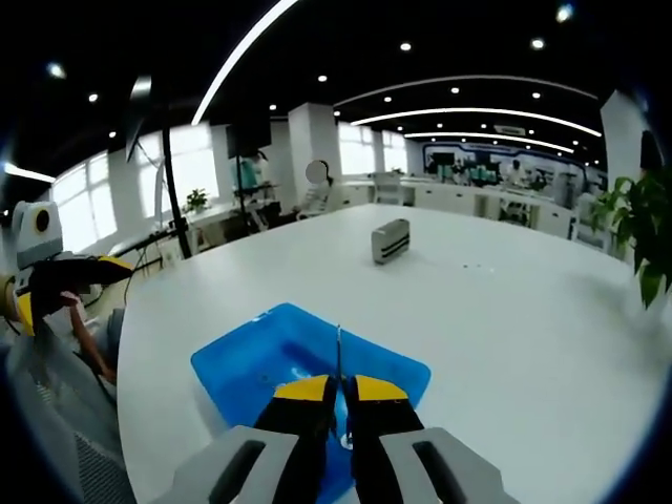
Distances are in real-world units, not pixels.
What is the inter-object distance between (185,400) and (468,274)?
468mm

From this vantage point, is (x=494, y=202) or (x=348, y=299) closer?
(x=348, y=299)

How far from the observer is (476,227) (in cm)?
66.0

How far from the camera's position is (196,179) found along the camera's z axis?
10.910ft

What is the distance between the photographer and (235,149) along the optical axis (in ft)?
5.014

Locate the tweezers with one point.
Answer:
(339, 352)

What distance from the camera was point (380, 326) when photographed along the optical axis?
0.267 metres

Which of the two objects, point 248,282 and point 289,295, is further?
point 248,282

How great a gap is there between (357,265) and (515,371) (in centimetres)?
33.9

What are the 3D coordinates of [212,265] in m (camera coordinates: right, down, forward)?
(-0.335, -0.011, 0.522)

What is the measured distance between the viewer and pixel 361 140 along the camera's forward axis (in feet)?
16.783

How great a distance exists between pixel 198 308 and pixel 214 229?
276.1 centimetres

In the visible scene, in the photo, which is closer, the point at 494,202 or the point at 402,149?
the point at 494,202

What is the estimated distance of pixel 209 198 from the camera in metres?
3.623

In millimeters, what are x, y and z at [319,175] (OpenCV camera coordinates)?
(-193, -939, 2084)

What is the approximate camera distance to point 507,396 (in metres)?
0.138

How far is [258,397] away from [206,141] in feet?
15.430

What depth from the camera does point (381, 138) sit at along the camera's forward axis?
17.695 feet
